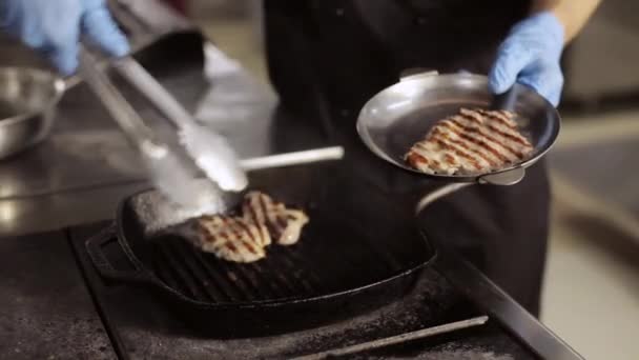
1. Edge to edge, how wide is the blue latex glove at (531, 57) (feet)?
~0.3 feet
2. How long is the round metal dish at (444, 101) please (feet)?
~0.7 feet
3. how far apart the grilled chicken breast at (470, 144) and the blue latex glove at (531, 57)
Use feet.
~0.5 feet
